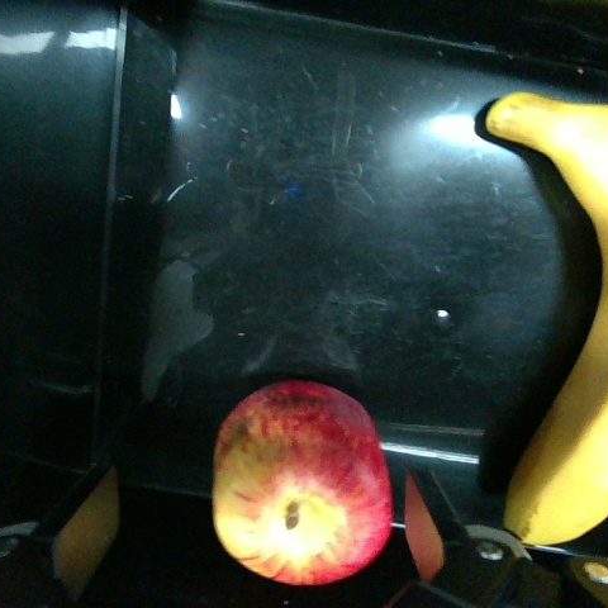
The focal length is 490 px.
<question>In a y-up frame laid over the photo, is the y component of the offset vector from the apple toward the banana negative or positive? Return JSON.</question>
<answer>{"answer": "positive"}</answer>
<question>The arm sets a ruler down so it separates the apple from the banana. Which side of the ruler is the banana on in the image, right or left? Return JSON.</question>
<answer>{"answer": "right"}</answer>
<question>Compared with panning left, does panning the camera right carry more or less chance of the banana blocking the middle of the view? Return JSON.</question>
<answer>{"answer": "more"}</answer>
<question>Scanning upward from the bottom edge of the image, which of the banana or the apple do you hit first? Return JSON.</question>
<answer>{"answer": "the apple"}</answer>
